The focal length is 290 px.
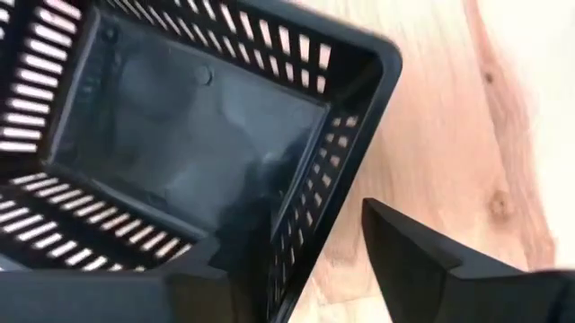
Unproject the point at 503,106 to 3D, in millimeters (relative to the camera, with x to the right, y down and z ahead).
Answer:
(89, -24, 120)

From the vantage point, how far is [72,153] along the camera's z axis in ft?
0.496

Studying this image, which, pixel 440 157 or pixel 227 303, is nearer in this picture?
pixel 227 303

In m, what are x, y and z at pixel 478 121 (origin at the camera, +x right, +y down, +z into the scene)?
(0.079, -0.018, 0.121)

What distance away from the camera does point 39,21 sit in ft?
0.452

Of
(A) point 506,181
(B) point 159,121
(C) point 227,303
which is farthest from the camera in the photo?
(B) point 159,121

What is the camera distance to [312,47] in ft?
0.299

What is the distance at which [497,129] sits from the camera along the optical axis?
0.120m

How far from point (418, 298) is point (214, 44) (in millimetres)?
120

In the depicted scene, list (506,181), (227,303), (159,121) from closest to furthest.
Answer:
1. (227,303)
2. (506,181)
3. (159,121)

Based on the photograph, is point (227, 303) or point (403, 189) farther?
point (403, 189)

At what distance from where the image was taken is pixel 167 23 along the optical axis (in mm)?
129

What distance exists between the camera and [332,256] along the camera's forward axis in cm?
13.3

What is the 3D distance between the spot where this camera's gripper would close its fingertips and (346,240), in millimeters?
32

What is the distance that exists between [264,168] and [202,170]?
3.1 centimetres

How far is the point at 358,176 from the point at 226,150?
0.202 feet

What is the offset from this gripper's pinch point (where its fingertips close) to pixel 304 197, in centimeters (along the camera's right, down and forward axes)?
(-0.4, -0.5, 1.5)

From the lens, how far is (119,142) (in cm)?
14.7

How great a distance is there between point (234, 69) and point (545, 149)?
13.7 centimetres

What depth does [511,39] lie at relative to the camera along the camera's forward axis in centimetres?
11.8

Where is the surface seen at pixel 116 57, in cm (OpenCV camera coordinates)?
(-8.7, -5.3, 14.4)

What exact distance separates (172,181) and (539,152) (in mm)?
163

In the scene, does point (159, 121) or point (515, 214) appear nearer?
point (515, 214)

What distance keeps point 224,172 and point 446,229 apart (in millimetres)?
104

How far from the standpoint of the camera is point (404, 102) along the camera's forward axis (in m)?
0.125

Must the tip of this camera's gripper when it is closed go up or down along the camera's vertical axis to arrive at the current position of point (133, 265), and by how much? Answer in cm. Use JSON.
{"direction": "down", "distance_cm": 2.1}

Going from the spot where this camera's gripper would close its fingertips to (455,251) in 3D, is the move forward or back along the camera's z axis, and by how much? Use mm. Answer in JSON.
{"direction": "back", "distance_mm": 44}
